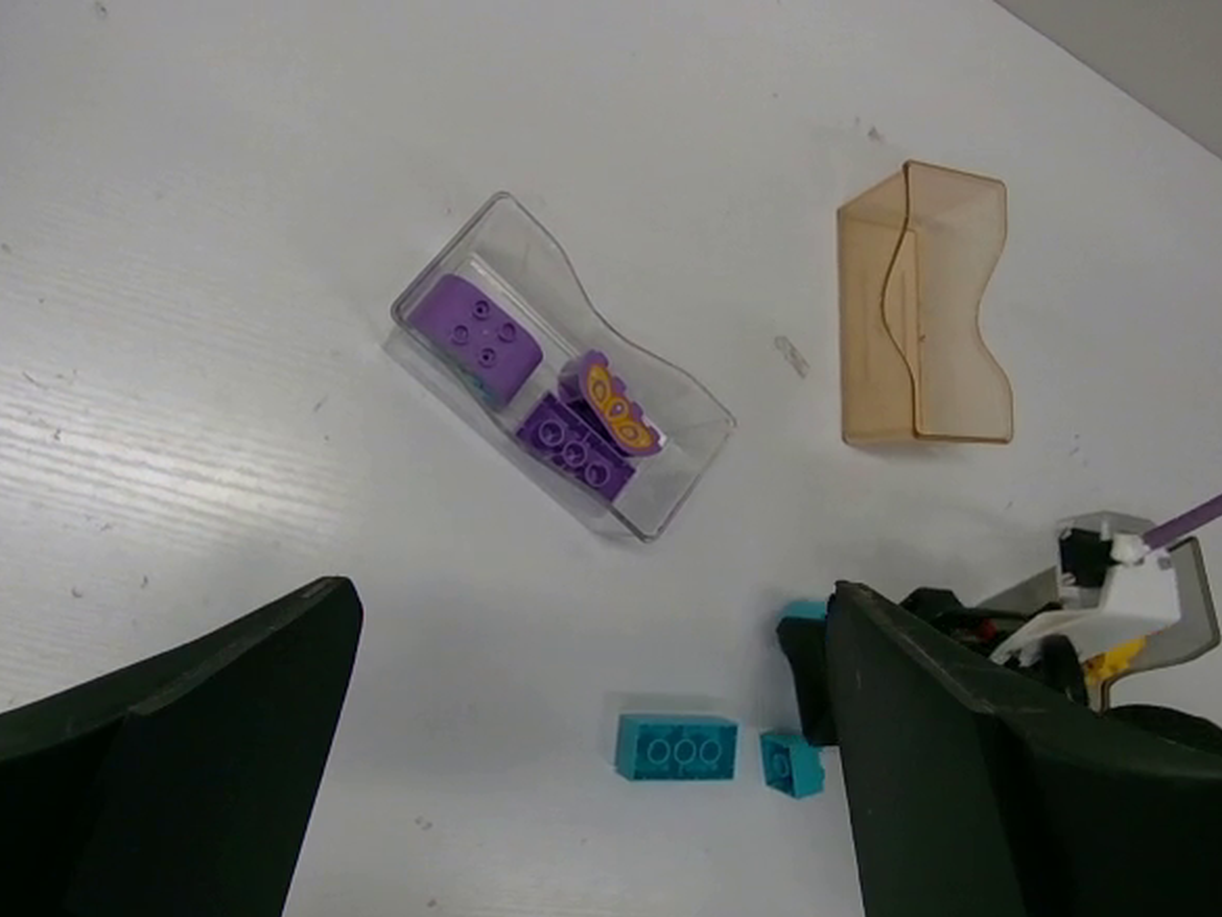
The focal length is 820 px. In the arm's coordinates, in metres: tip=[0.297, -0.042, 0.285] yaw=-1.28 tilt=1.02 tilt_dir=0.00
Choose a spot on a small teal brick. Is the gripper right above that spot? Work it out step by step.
Small teal brick: at (661, 746)
Going straight down, the gripper lands at: (361, 582)
Offset right in the picture ≈ 0.156 m
Offset up in the picture ≈ -0.087 m
Picture right, in the arm's axes = (cos(yaw), sin(yaw)) = (cos(-1.28), sin(-1.28)) = (0.287, -0.958)
Picture up, in the arm's axes = (-sin(yaw), cos(yaw)) = (0.958, 0.287)
Move = offset right × picture right + offset up × picture up = 0.156 × (0.287, -0.958) + (-0.087) × (0.958, 0.287) = (-0.039, -0.174) m
Goal = tip + move = (0.297, -0.042) + (-0.039, -0.174) = (0.258, -0.216) m
Length of the move = √((-0.039)² + (-0.174)²) = 0.178 m
Lined up (within 0.02 m)? 0.178 ≥ 0.02, so no
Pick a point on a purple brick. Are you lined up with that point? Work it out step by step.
Purple brick: at (462, 322)
Going straight down, the gripper lands at: (361, 582)
Offset right in the picture ≈ 0.036 m
Offset up in the picture ≈ 0.121 m
Picture right, in the arm's axes = (cos(yaw), sin(yaw)) = (cos(-1.28), sin(-1.28)) = (0.287, -0.958)
Picture up, in the arm's axes = (-sin(yaw), cos(yaw)) = (0.958, 0.287)
Move = offset right × picture right + offset up × picture up = 0.036 × (0.287, -0.958) + 0.121 × (0.958, 0.287) = (0.126, 0.000) m
Goal = tip + move = (0.297, -0.042) + (0.126, 0.000) = (0.423, -0.042) m
Length of the move = √(0.126² + 0.000²) = 0.126 m
Lined up (within 0.02 m)? 0.126 ≥ 0.02, so no
